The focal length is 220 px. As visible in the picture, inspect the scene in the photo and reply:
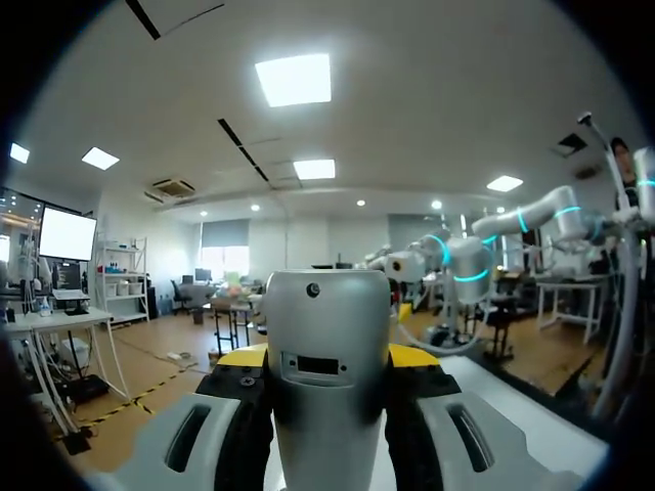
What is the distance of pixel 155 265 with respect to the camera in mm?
3719

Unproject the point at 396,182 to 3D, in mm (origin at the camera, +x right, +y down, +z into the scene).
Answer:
(1183, -1305, 3750)

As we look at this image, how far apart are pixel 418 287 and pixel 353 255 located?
450.2cm

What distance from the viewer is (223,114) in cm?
168.9

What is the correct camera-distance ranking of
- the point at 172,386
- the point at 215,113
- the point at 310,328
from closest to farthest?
1. the point at 310,328
2. the point at 172,386
3. the point at 215,113

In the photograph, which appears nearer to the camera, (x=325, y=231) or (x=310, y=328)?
(x=310, y=328)

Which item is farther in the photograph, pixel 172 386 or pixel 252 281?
pixel 252 281

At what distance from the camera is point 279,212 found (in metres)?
4.90

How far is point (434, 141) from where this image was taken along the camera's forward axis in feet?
7.66

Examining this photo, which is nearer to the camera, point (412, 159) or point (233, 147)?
point (233, 147)

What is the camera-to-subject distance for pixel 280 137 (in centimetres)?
230.7

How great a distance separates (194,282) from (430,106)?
19.266 ft

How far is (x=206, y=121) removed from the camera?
1.72m

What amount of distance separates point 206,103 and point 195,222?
13.995 ft

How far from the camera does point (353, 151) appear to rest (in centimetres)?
273.2

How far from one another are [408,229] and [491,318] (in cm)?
324.3

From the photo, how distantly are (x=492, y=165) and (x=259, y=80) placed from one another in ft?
11.53

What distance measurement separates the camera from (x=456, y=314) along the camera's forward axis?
2.03m

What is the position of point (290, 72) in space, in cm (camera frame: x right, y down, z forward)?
(-33.6, -143.4, 124.7)

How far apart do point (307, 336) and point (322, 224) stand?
5022 mm

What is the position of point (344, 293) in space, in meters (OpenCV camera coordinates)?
(0.004, 0.013, 0.072)

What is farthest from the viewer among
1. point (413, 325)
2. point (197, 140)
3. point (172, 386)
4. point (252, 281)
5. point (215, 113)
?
point (252, 281)

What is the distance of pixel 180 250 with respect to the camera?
459.5 centimetres
